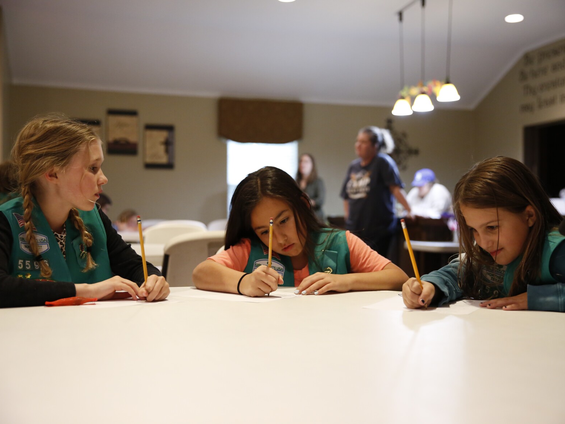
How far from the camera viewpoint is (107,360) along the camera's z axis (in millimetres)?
733

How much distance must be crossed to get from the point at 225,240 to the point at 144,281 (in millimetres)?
415

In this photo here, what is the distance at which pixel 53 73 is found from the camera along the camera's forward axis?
7501 mm

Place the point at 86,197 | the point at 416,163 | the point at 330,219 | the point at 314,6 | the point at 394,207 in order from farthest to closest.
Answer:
the point at 416,163 > the point at 330,219 > the point at 314,6 > the point at 394,207 > the point at 86,197

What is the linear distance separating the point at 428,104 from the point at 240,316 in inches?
180

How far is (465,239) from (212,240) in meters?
1.14

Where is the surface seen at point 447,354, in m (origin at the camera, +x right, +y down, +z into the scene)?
(0.23, 0.20, 0.75)

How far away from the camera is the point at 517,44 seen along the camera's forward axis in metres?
7.64

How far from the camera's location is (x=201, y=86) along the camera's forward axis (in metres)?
8.07

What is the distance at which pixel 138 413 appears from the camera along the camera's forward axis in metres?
0.54

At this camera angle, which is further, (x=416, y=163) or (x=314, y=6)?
(x=416, y=163)

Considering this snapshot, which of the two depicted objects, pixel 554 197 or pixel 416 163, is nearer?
pixel 554 197

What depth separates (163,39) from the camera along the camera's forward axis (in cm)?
702

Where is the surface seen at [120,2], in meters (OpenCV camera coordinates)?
(-1.82, -2.35, 6.02)

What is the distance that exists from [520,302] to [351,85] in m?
7.53

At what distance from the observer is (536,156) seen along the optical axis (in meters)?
7.84

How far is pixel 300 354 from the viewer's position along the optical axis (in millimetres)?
763

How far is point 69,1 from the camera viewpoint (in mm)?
6028

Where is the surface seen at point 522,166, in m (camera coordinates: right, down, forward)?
(0.60, -0.11, 1.31)

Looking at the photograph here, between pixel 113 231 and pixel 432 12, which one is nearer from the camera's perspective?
pixel 113 231

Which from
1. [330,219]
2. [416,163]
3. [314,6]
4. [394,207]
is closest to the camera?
[394,207]

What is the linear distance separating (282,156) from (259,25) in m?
2.34

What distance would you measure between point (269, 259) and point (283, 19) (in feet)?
18.8
